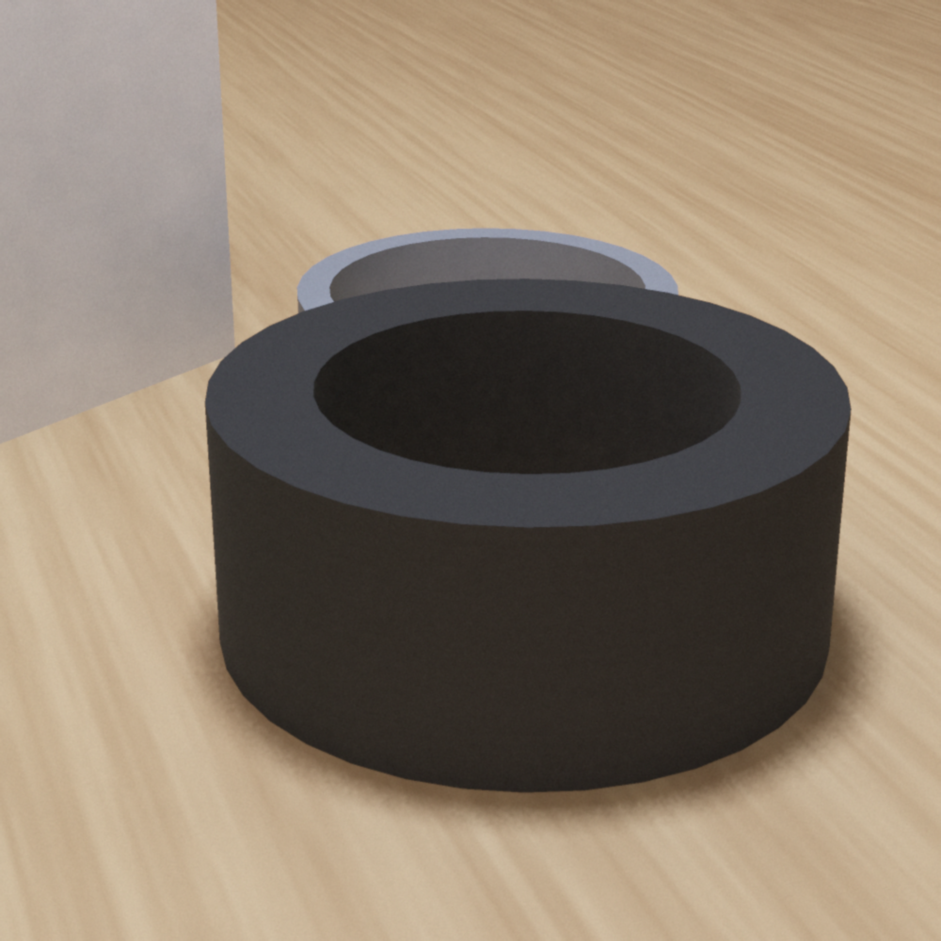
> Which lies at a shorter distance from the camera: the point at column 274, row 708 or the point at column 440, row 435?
point at column 274, row 708
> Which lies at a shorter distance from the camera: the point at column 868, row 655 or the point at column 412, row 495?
point at column 412, row 495
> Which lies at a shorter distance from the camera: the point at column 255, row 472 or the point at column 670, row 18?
point at column 255, row 472
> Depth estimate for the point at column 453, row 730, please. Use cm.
30.7
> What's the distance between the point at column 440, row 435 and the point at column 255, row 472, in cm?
7.9
